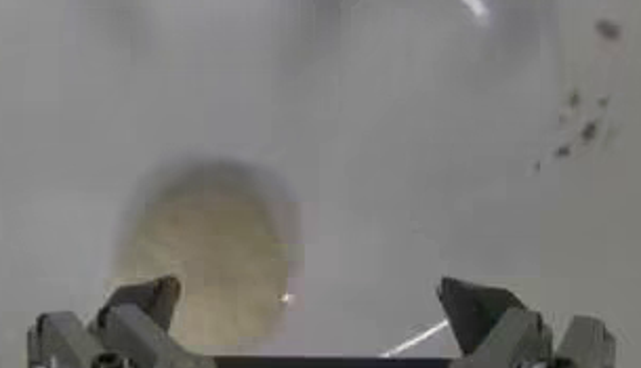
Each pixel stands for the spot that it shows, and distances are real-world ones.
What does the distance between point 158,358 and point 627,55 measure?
0.324m

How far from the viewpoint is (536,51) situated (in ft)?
1.170

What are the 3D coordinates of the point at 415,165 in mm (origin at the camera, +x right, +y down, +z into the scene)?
(48, -10, 359)

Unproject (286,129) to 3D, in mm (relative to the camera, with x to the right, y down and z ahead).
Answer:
(-17, -28, 342)

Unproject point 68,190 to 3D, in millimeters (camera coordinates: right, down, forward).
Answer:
(-120, 3, 321)

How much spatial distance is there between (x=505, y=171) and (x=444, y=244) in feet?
0.164

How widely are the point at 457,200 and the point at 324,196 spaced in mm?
71

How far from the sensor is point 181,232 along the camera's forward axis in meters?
0.335

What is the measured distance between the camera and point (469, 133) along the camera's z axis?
1.187 ft

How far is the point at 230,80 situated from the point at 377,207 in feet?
0.325

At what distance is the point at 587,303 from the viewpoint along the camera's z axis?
15.51 inches

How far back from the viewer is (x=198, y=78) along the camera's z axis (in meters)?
0.329

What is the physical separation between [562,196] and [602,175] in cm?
2.6

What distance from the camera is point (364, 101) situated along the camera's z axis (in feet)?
1.147

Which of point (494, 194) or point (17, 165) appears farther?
point (494, 194)

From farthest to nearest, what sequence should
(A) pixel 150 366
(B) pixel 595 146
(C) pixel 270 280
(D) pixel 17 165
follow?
(B) pixel 595 146, (C) pixel 270 280, (D) pixel 17 165, (A) pixel 150 366

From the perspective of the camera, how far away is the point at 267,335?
35.0 cm

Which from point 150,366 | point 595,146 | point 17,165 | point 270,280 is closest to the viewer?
point 150,366

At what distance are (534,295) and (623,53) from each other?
0.140 m

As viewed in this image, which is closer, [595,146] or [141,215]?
[141,215]

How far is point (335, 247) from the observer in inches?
14.00

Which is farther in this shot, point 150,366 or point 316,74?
point 316,74

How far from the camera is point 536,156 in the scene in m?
0.369
